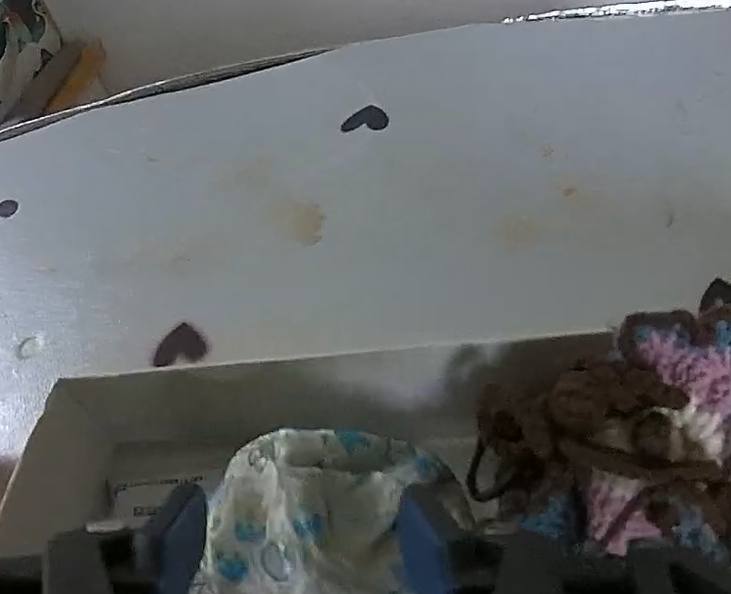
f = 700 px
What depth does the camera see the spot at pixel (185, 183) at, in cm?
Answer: 39.8 centimeters
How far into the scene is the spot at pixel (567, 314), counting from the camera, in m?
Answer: 0.271 meters
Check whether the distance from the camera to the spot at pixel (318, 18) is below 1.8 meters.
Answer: yes
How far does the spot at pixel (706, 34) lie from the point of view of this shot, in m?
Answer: 0.382 meters
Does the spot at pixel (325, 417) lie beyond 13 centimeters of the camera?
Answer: yes
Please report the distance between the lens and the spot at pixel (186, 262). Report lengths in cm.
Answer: 34.9 centimeters
